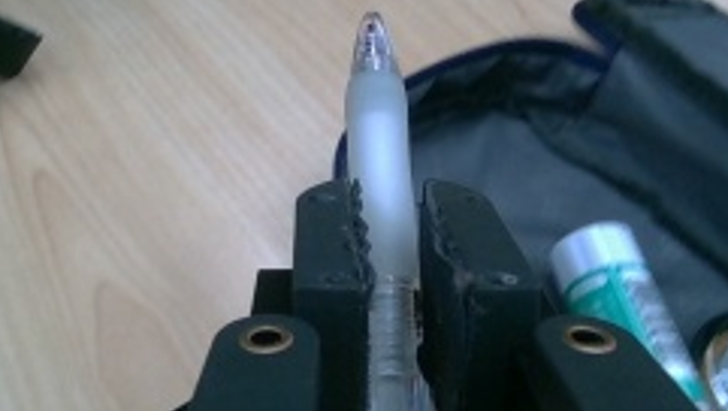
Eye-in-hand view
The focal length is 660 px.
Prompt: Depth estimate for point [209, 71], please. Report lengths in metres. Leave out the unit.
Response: 0.278

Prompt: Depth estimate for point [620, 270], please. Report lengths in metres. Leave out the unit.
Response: 0.189

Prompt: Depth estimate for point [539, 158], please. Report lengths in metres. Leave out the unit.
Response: 0.244

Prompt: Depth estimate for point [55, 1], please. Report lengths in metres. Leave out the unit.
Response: 0.303

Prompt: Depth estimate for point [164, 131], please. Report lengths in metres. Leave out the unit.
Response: 0.255

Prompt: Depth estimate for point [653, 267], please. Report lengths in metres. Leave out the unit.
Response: 0.218

